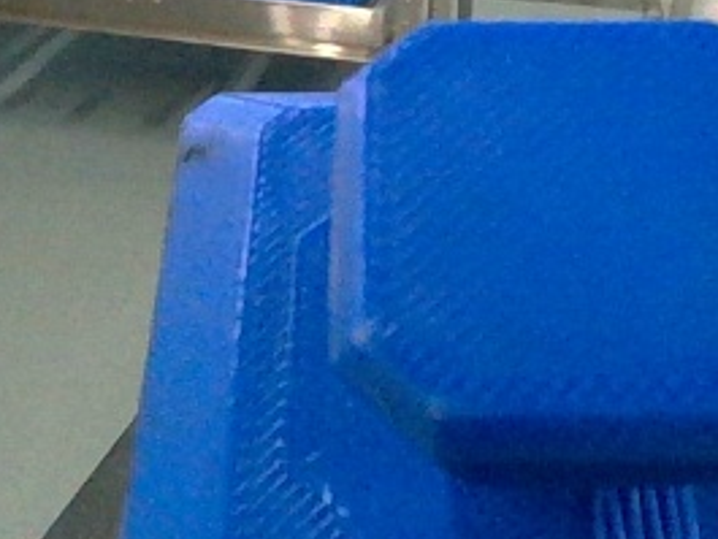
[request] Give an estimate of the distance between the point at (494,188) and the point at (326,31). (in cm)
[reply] distance from the point at (494,188) to the point at (326,31) is roughly 203.4 centimeters
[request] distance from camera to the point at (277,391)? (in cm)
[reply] The range from the camera to the point at (277,391) is 6.7 centimeters.
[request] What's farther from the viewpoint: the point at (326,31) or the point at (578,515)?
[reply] Looking at the point at (326,31) and the point at (578,515), the one further back is the point at (326,31).
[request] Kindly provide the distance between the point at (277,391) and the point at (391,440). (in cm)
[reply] The direct distance between the point at (277,391) and the point at (391,440) works out to 0.7 centimeters.
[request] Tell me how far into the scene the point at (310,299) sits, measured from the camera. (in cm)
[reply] From where the picture was taken, the point at (310,299) is about 6.9 centimeters away.
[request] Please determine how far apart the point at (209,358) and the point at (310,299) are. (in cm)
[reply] Straight-line distance, the point at (209,358) to the point at (310,299): 0.7 centimeters.
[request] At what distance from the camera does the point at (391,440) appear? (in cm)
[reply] Measured from the camera, the point at (391,440) is 6.5 centimeters away.
